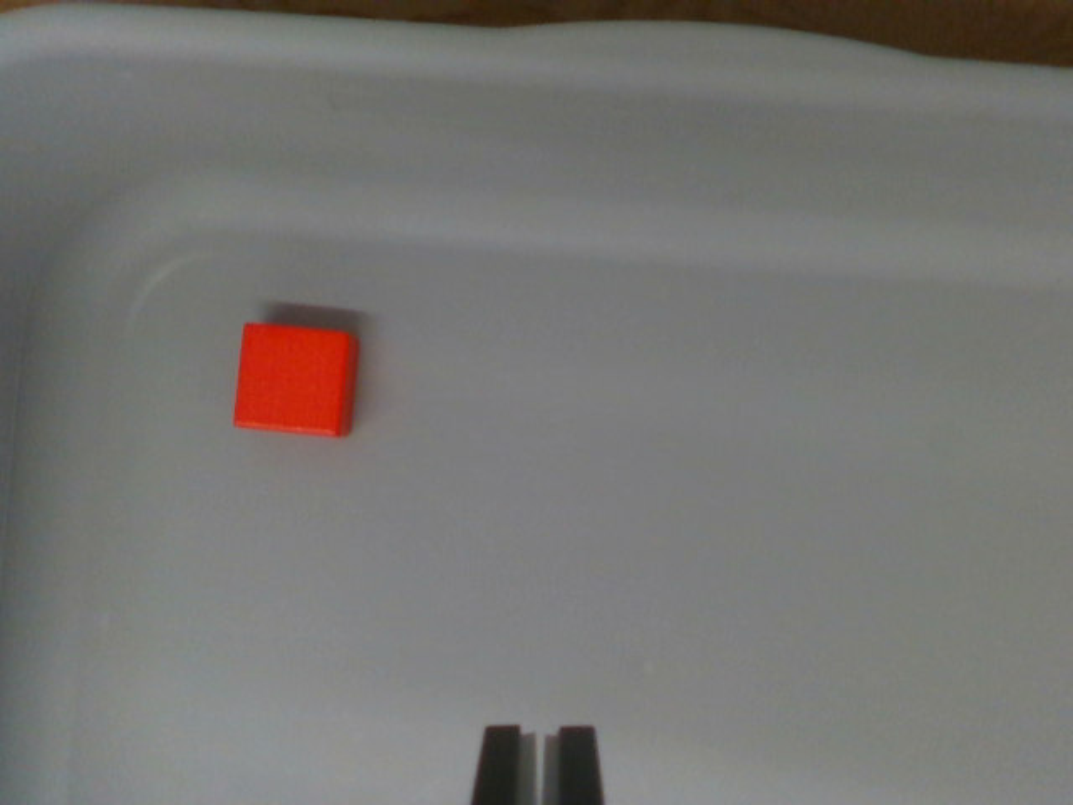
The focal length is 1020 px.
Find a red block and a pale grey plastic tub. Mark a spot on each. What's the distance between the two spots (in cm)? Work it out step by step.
Red block: pixel (295, 369), depth ≈ 42.9 cm
Pale grey plastic tub: pixel (701, 473), depth ≈ 44.6 cm
Offset across the image ≈ 17.8 cm
Depth offset = 44.6 - 42.9 = 1.7 cm
Straight-line distance = sqrt(offset across the image^2 + depth offset^2) = sqrt(17.8^2 + 1.7^2) = 17.9 cm
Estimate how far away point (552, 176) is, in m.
0.428
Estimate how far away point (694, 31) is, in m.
0.329
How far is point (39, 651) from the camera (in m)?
0.451
